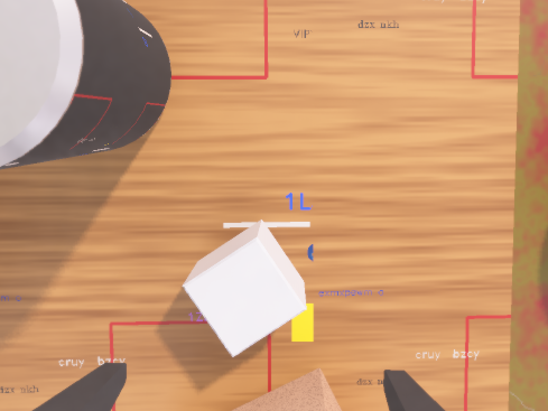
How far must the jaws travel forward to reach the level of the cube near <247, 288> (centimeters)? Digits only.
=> 5.2
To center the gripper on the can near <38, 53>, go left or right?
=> left
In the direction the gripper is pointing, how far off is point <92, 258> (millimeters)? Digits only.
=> 89
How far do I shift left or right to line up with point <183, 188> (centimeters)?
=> left: 4.3
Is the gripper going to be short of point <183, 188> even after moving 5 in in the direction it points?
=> No.
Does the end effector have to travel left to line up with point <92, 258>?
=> Yes.
